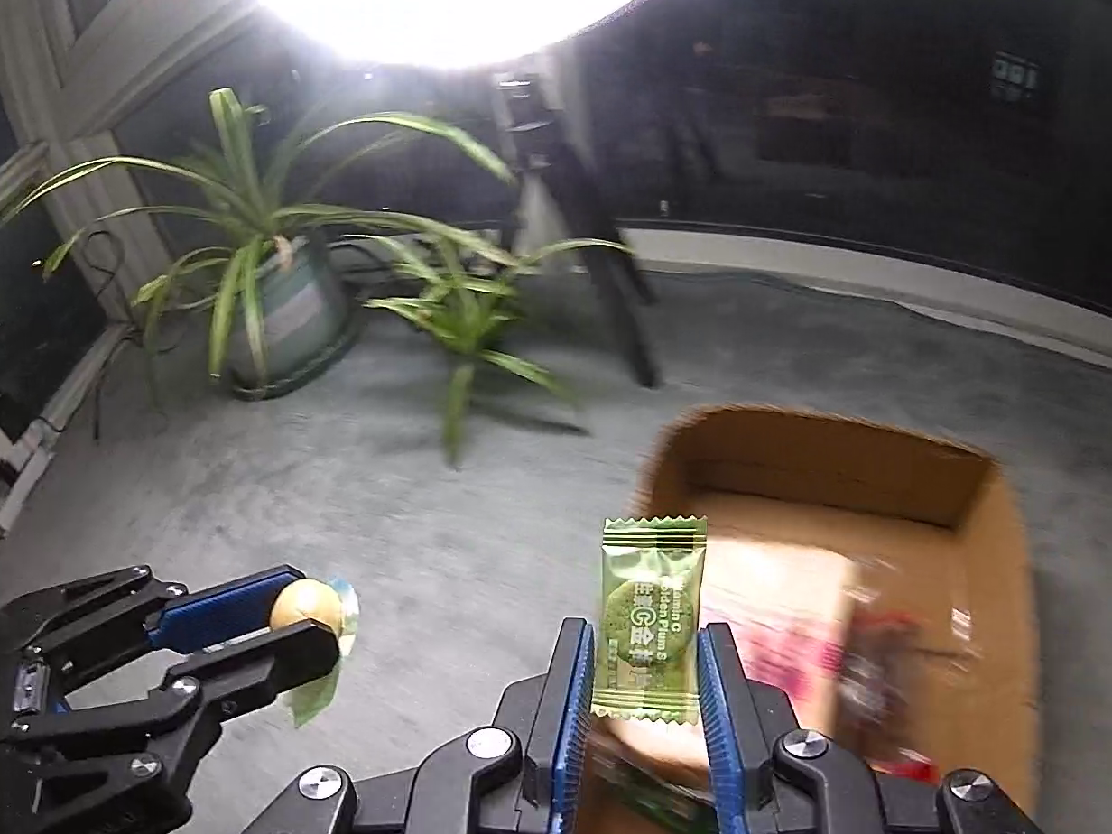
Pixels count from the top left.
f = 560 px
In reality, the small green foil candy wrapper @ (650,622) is 2.3 cm wide.
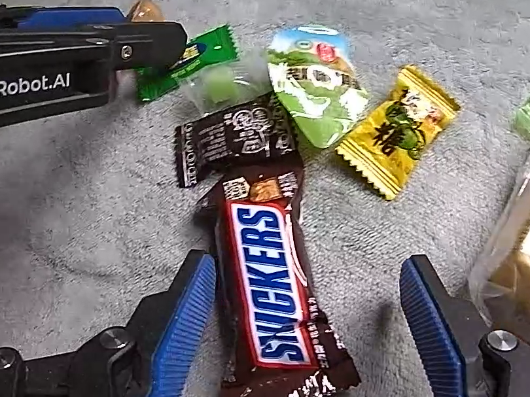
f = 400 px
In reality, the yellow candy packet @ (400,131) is 2.5 cm wide.
